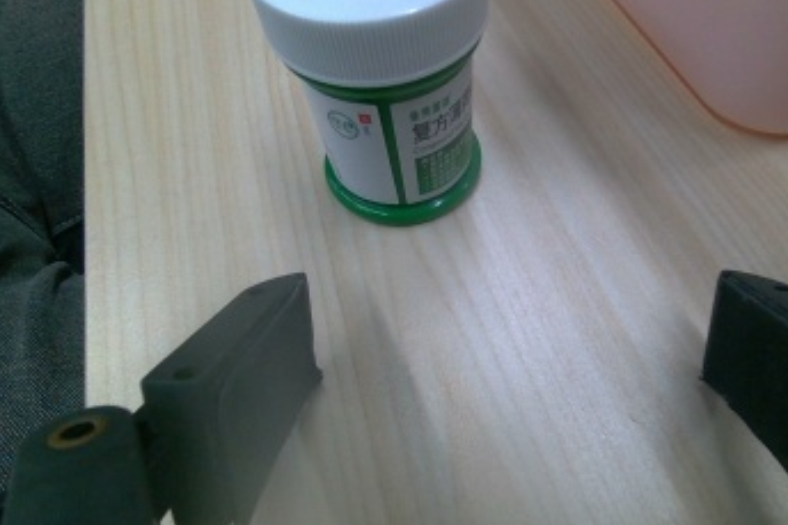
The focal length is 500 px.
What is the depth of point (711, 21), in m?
0.12
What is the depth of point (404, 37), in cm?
7.5
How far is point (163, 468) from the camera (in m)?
0.06
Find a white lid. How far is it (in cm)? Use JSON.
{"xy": [356, 40], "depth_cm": 7.3}
